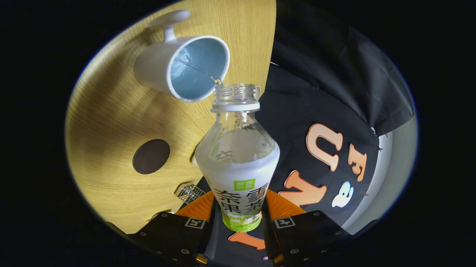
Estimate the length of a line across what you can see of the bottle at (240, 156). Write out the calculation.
Real size ~ 5.4 cm
Edges: (198, 144), (275, 167)
Size in pixels = sqrt((275 - 198)**2 + (167 - 144)**2) = 80 px
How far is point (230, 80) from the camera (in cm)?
32.9
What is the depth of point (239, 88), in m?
0.068
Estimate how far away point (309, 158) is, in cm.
59.9
